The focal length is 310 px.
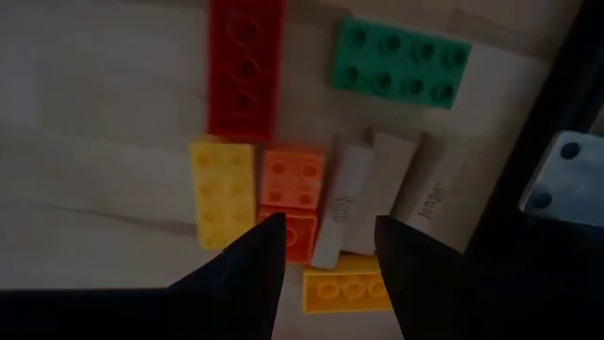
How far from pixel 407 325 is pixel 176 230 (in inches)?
6.11

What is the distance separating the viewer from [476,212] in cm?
20.2

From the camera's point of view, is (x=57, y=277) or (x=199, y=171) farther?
(x=57, y=277)

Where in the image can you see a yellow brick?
[222,190]

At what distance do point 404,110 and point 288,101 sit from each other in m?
0.066

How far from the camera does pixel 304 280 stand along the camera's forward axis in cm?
18.6

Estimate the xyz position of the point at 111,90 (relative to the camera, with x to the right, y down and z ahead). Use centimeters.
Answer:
(-10.2, -4.3, 16.1)

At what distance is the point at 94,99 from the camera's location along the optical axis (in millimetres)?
162

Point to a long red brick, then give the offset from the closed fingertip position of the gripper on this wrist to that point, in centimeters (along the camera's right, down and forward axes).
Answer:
[246,66], offset (-3.8, -6.7, 3.3)

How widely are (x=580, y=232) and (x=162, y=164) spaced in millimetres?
231

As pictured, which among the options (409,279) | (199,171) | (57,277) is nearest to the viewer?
(409,279)

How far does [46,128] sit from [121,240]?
0.076m

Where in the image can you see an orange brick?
(293,179)

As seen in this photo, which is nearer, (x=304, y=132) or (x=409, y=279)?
(x=409, y=279)

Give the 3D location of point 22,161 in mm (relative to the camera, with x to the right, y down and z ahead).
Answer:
(-159, -6, 171)

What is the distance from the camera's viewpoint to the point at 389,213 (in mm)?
181

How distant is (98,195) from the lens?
0.182 m

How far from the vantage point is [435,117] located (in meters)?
0.176

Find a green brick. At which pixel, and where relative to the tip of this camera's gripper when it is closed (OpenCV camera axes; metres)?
(401, 60), offset (0.035, -0.071, 0.036)

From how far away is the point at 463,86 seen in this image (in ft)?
0.560

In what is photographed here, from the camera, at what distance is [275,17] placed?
0.133 metres
